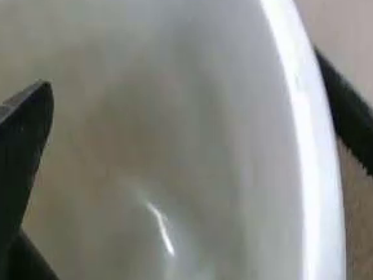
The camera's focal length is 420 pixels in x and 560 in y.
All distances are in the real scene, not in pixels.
**Question:** How far is pixel (340, 34) to pixel (17, 65)?
**Answer:** 9.6 inches

**Question:** i need the depth for pixel (359, 66)
**Answer:** 13.1 inches

**Question:** Who is nearer to the camera, pixel (17, 65) or pixel (360, 163)?
**Answer:** pixel (17, 65)

**Question:** Depth estimate for pixel (114, 20), please.
**Answer:** 8.8 inches

**Question:** How much distance separates the camera from pixel (144, 257)?
**Answer:** 11.6 inches

**Question:** Tell me which of pixel (340, 34) and pixel (147, 159) sits nearer to the lens.
**Answer:** pixel (147, 159)

